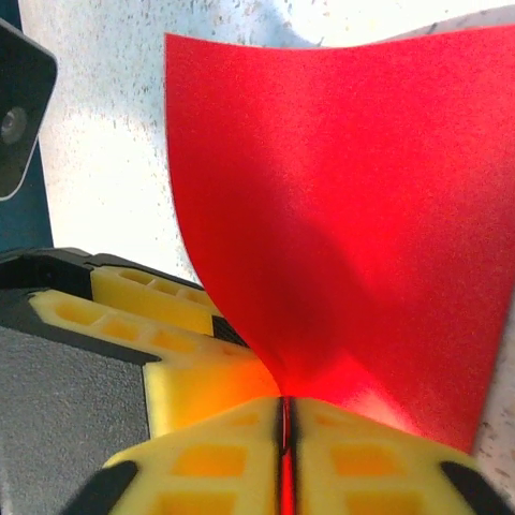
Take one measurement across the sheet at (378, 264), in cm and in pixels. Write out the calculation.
True size ~ 8.1 cm
Opposite edges: (370, 45), (384, 415)
Size in the image = sqrt((384 - 370)**2 + (415 - 45)**2) = 370 px
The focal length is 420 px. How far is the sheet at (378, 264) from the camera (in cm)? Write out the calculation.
Distance = focal length * true size / size in the image = 420 * 8.1 / 370 = 9.2 cm
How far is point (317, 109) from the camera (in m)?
0.099
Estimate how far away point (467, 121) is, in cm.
7.1
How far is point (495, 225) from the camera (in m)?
0.071
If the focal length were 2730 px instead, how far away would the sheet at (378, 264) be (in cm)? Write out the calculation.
Distance = focal length * true size / size in the image = 2730 * 8.1 / 370 = 59.8 cm
